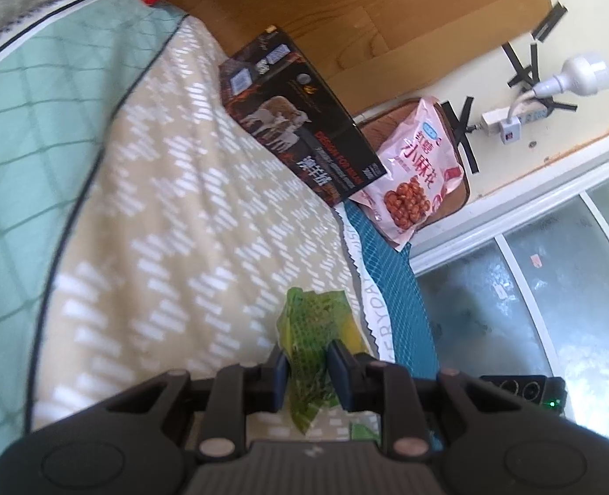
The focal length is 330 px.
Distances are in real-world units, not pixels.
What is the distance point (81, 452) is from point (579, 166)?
0.999 m

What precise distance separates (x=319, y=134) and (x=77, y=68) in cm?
23.9

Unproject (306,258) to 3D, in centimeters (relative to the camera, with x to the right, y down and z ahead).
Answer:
(0.2, 0.9, 27.3)

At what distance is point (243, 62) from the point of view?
0.970 feet

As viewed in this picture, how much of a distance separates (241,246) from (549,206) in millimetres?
796

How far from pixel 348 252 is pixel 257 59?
235 millimetres

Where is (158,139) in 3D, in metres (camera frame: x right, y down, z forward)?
(-0.085, -0.064, 0.171)

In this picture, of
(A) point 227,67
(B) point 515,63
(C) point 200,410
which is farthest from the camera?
(B) point 515,63

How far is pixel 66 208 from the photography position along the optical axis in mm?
93

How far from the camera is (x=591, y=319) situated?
0.494 metres

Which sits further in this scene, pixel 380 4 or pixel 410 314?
pixel 410 314

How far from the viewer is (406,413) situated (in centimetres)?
6.9

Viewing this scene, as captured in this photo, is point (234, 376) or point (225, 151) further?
point (225, 151)

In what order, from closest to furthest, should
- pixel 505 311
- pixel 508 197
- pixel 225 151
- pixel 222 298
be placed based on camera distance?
pixel 222 298
pixel 225 151
pixel 505 311
pixel 508 197

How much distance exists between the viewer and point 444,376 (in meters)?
0.088

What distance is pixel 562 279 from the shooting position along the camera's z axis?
1.882 feet

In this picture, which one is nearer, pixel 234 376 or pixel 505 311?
pixel 234 376

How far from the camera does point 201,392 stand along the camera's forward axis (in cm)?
8.7

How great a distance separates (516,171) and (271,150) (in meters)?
0.692

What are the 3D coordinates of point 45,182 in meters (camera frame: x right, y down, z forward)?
(-0.093, -0.026, 0.090)

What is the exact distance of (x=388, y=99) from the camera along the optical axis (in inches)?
19.95

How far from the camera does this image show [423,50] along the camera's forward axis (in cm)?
42.1

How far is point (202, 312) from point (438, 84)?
0.553 meters
